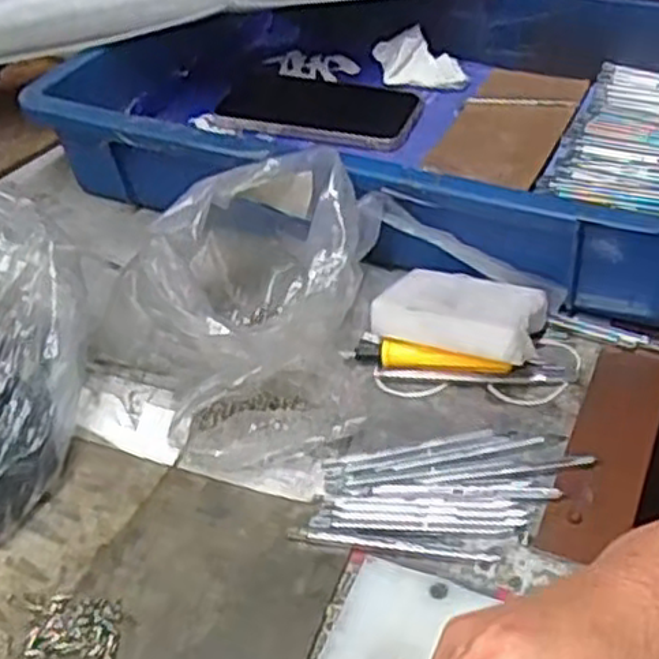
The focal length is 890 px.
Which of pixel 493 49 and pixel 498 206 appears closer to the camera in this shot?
pixel 498 206

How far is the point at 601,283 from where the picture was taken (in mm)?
484

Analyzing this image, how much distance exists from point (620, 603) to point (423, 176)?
267 millimetres

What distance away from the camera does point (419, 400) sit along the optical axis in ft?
1.497

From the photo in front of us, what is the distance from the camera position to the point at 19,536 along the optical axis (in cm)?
41.3

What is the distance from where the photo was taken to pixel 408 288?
1.539 ft

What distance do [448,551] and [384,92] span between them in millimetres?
390

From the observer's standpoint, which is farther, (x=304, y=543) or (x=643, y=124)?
(x=643, y=124)

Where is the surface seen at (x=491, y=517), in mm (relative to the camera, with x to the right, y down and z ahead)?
(73, 84, 395)

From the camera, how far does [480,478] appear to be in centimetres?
41.0

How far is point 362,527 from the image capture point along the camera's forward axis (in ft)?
1.302

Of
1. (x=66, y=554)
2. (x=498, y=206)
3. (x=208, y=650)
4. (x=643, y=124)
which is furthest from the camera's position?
(x=643, y=124)

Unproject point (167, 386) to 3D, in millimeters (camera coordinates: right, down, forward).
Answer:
(-84, 30, 475)

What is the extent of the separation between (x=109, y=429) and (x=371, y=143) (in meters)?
0.276

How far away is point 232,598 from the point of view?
1.250ft

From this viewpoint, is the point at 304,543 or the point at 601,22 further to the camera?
the point at 601,22

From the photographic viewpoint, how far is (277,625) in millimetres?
369

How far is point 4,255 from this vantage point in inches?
16.66

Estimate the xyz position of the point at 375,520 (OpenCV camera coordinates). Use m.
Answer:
(0.021, 0.085, 0.398)

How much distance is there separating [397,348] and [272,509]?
0.353 feet

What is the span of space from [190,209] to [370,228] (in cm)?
10.5

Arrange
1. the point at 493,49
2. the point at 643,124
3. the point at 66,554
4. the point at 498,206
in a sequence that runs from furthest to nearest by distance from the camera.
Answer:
the point at 493,49 > the point at 643,124 > the point at 498,206 > the point at 66,554

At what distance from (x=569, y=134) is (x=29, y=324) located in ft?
1.234
